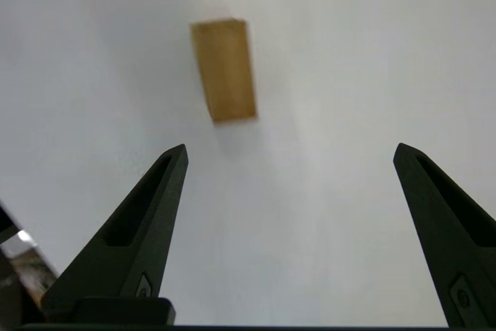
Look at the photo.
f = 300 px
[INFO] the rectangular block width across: 33 mm
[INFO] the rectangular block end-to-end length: 63 mm
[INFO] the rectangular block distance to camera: 187 mm
